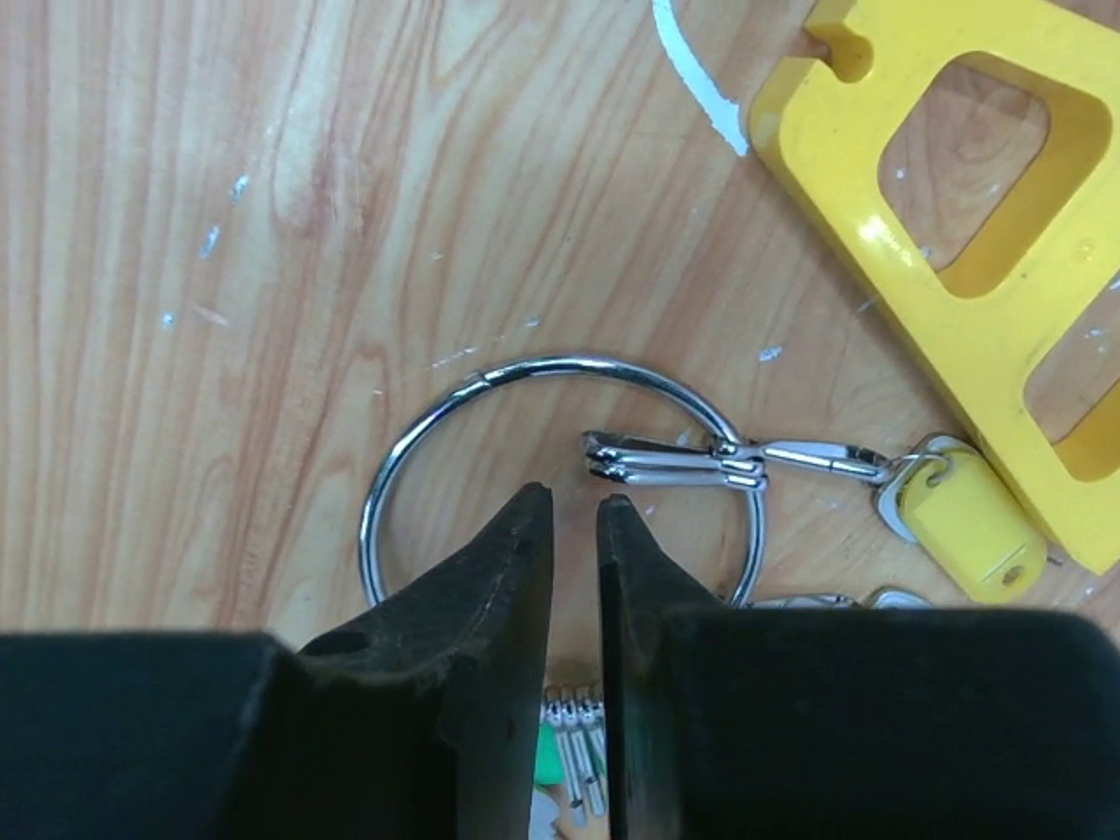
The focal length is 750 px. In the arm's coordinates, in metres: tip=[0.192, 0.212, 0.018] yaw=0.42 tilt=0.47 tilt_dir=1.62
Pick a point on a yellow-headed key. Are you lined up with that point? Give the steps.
Yellow-headed key: at (963, 518)
Where the gripper would land: (568, 488)
Offset right in the image ≈ 0.088 m
Offset up in the image ≈ -0.014 m
Image right, in the arm's axes = (cos(yaw), sin(yaw)) = (cos(0.42), sin(0.42)) = (0.913, 0.408)
Image up, in the arm's axes = (-sin(yaw), cos(yaw)) = (-0.408, 0.913)
Move = offset right · image right + offset up · image up = 0.088 · (0.913, 0.408) + (-0.014) · (-0.408, 0.913) = (0.086, 0.023) m
New position = tip + move = (0.192, 0.212) + (0.086, 0.023) = (0.278, 0.235) m
Distance to move = √(0.086² + 0.023²) = 0.089 m
Lined up (within 0.02 m)? 0.089 ≥ 0.02, so no
